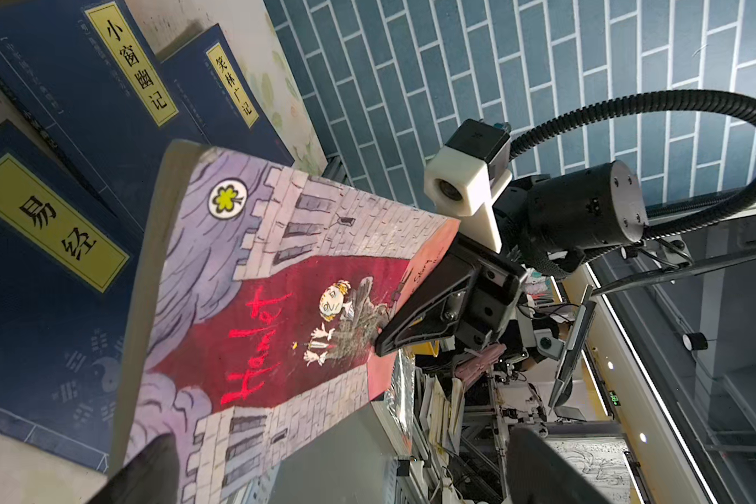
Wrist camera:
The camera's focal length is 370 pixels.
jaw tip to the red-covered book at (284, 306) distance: 0.064 metres.
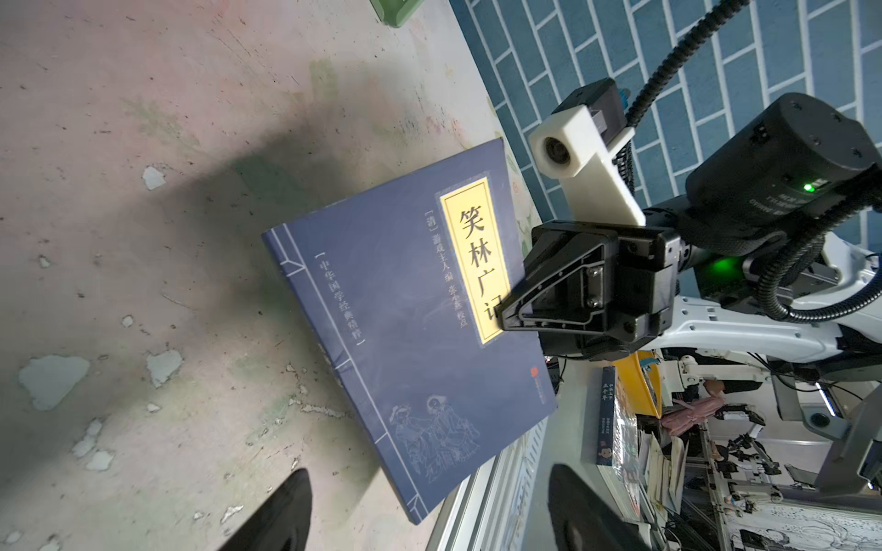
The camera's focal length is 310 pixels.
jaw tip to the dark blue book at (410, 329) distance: 0.084 metres.
